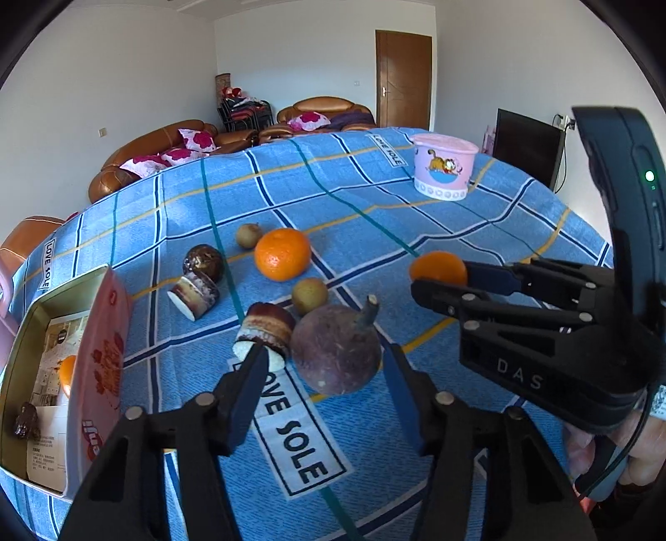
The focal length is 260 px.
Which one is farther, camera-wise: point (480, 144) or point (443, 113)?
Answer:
point (443, 113)
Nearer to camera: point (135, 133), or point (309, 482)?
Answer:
point (309, 482)
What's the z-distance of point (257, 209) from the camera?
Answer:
0.31 m
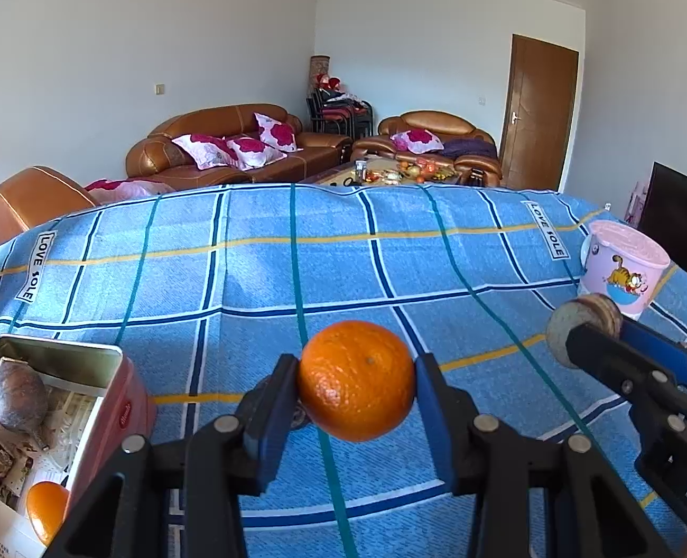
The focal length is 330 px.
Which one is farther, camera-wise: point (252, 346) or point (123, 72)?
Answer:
point (123, 72)
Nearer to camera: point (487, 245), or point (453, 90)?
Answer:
point (487, 245)
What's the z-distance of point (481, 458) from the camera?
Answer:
0.07 m
